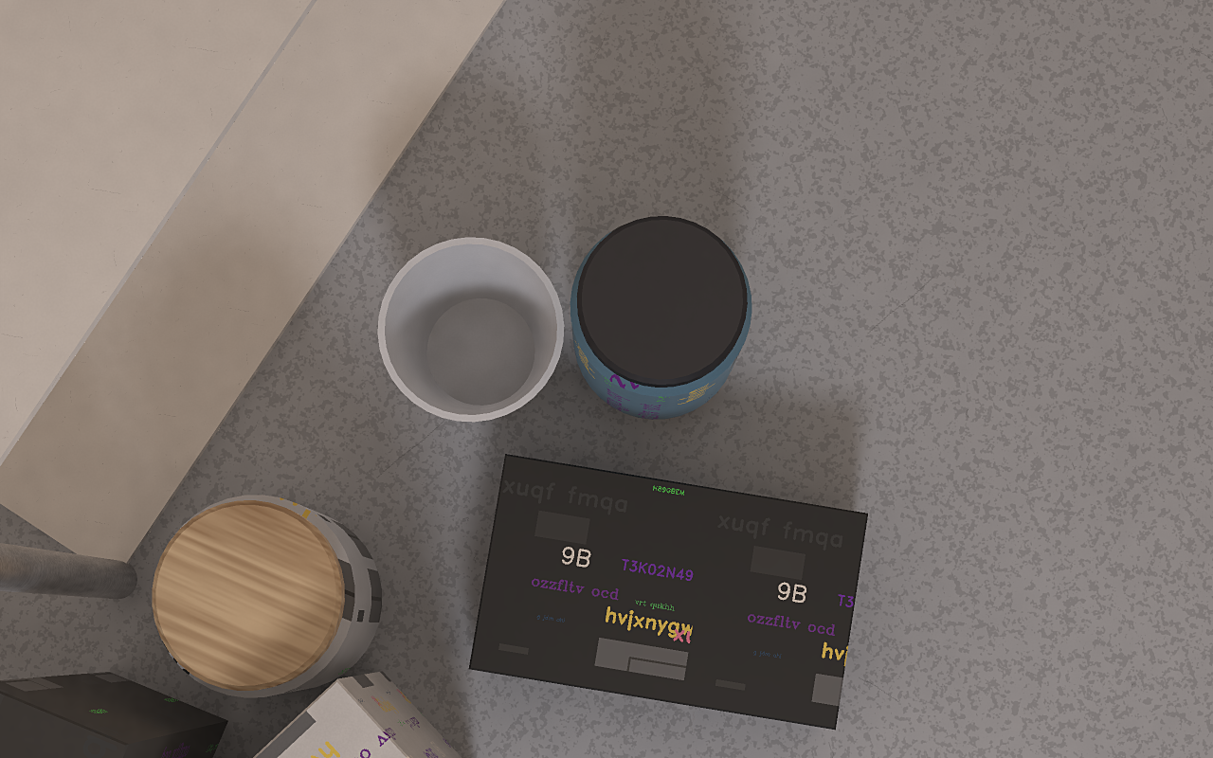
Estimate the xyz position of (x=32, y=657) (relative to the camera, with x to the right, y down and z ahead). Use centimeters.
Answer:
(-26.5, 12.8, 102.4)

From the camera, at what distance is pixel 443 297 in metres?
1.019

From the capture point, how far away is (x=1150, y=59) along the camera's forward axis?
1.056 m

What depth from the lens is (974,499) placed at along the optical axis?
1032 millimetres

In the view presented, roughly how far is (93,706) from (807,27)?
45.9 cm

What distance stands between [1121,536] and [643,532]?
0.753 ft

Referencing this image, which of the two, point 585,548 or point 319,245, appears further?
point 319,245

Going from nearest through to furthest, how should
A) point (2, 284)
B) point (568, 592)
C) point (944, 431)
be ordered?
1. point (2, 284)
2. point (568, 592)
3. point (944, 431)

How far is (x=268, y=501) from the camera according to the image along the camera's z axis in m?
0.912

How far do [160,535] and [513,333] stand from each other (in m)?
0.188

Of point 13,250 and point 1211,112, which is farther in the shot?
point 1211,112

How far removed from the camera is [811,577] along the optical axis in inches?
38.26

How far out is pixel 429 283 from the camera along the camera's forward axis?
0.993 m

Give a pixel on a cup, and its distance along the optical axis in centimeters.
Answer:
[470, 329], 103.7 centimeters

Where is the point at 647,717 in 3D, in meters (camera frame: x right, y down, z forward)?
(0.019, 0.156, 1.021)

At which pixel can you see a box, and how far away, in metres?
[669, 591], 0.971 metres

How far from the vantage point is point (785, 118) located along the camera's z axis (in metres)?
1.053

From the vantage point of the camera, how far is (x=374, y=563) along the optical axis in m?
1.022

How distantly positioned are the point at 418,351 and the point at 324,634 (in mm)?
176
